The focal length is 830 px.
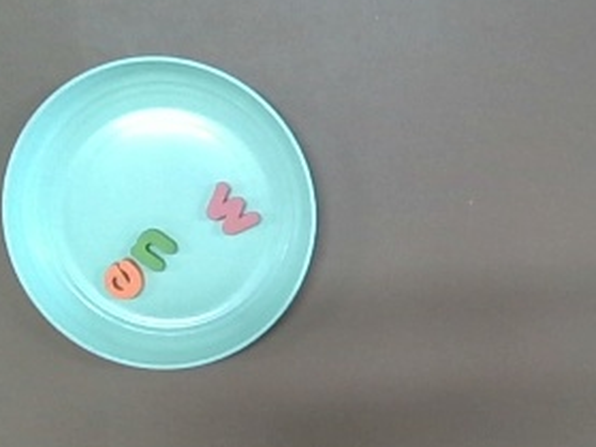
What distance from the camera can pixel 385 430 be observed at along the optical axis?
1.841ft

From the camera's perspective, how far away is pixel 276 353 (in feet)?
1.835

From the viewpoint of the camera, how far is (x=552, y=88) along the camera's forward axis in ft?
1.747

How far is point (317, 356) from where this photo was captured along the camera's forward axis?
0.558m

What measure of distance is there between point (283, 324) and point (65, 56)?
0.734 ft

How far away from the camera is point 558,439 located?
0.556 meters

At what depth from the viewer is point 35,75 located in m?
0.548

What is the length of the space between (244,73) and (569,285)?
0.838ft

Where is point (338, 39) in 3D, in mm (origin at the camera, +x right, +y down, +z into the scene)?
(26, -116, 536)

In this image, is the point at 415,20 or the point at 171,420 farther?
the point at 171,420

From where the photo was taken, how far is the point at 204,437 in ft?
1.864

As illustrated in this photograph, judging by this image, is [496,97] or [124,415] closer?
[496,97]

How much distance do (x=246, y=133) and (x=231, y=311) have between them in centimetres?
11.6

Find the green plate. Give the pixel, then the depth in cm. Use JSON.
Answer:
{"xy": [82, 146], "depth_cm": 54.7}

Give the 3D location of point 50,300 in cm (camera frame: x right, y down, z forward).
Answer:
(-16.1, 5.1, 54.3)

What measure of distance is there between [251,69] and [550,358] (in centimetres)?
27.7

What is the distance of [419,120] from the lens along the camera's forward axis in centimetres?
53.9
